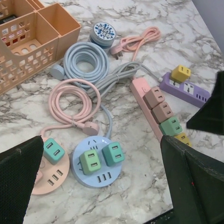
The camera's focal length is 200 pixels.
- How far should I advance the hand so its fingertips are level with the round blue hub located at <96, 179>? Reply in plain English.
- The round blue hub located at <96, 179>: 8.0 cm.
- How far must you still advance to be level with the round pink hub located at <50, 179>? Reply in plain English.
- Estimated 6.9 cm.
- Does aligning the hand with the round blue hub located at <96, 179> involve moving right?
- no
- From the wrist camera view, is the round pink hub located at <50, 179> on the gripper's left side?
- yes
